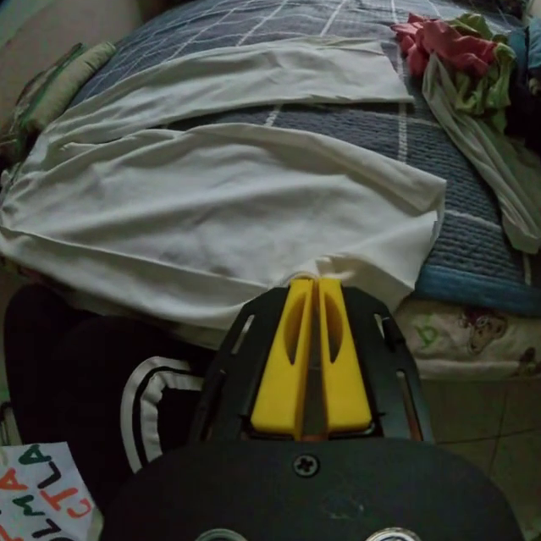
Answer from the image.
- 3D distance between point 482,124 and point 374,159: 20 centimetres.
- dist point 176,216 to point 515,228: 39 centimetres.
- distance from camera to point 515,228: 18 centimetres.
